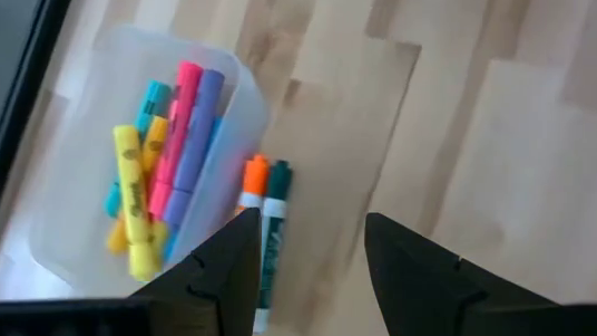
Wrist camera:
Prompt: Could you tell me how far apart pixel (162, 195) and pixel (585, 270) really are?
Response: 273 millimetres

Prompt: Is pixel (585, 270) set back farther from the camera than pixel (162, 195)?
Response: No

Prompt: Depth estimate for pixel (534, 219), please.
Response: 224 millimetres

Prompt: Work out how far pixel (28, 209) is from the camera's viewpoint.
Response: 354 millimetres

